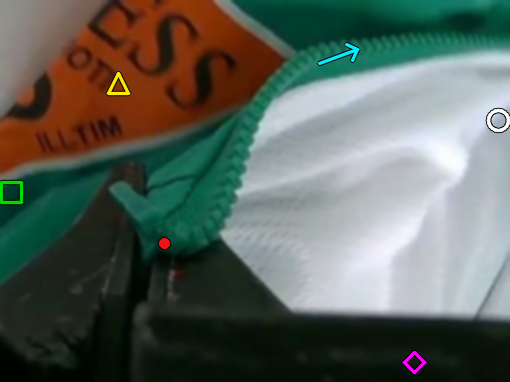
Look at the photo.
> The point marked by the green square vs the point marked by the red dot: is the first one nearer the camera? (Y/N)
N
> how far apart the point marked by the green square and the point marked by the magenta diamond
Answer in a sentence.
That's roughly 16 centimeters.
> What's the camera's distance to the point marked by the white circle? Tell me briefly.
Close to 25 centimeters.
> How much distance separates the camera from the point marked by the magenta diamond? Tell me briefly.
3 centimeters.
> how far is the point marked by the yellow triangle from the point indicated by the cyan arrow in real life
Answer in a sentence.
That's roughly 6 centimeters.
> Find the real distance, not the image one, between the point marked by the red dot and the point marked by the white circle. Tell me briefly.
Around 17 centimeters, point to point.
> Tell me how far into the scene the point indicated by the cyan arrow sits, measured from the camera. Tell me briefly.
About 19 centimeters from the camera.
